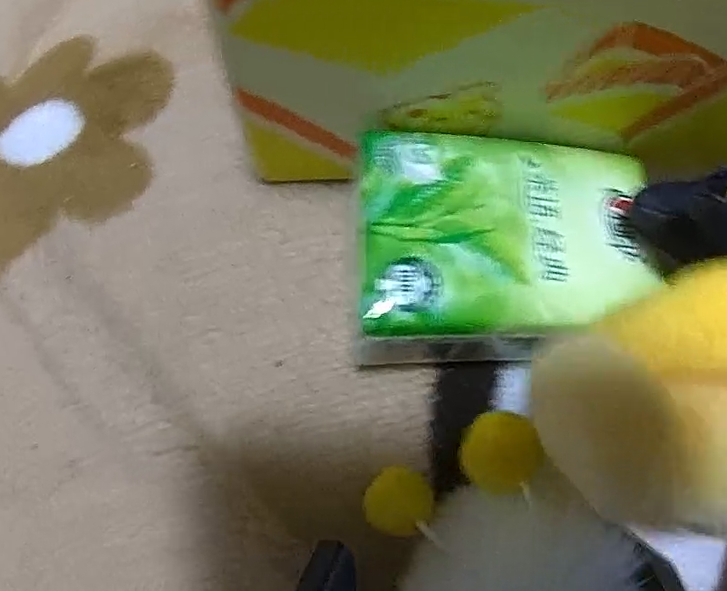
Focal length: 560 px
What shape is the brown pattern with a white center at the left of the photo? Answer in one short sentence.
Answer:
It is shaped like a flower.
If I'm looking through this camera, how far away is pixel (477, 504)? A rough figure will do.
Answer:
About 4 in.
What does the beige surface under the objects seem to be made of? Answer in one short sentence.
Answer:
It seems to be made of soft, fuzzy fabric, like a blanket.
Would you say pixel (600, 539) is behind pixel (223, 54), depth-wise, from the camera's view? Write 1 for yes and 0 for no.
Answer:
0
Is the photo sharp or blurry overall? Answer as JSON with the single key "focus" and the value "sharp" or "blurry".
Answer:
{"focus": "blurry"}
